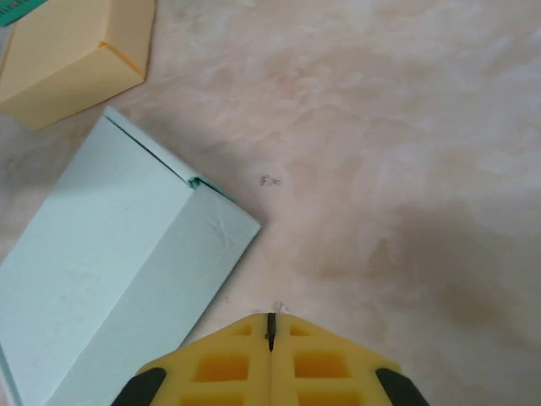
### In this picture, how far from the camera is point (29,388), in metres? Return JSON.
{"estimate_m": 0.166}

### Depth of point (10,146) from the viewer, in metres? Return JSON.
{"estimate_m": 0.344}

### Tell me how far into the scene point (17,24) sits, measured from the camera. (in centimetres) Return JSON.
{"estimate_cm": 32.0}

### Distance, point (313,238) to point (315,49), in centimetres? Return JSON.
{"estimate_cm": 11.9}

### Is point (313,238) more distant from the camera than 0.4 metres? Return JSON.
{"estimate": false}

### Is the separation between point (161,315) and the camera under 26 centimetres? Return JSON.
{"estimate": true}

